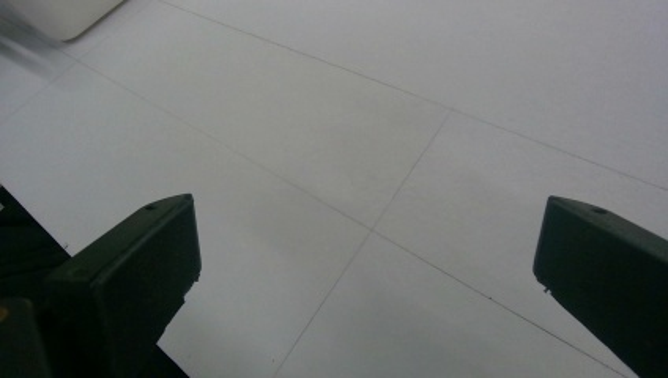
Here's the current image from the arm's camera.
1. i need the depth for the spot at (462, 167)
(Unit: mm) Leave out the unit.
191
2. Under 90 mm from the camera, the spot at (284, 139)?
No.
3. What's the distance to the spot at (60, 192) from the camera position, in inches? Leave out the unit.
9.2
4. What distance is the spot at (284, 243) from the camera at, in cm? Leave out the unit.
18.8
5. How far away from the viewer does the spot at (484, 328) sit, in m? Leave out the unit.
0.153
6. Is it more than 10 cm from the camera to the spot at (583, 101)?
Yes.
